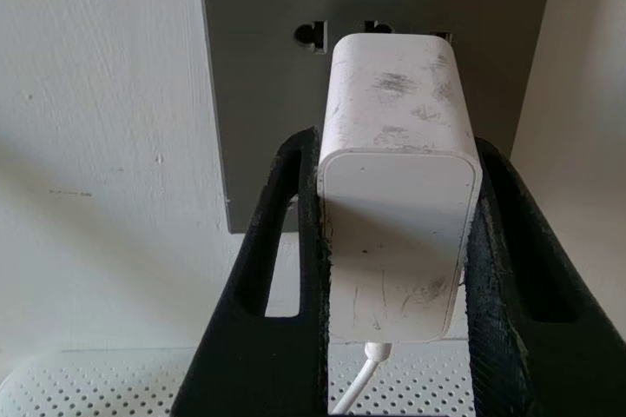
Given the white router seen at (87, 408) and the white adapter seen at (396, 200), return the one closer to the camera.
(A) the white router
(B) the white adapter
(B)
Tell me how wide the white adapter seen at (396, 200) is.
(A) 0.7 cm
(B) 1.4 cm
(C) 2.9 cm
(C)
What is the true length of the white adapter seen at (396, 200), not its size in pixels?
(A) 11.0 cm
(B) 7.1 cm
(B)
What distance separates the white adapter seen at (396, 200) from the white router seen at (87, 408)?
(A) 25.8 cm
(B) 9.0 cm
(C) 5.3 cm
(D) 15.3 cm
(D)
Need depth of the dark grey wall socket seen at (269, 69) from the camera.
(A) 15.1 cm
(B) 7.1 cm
(A)
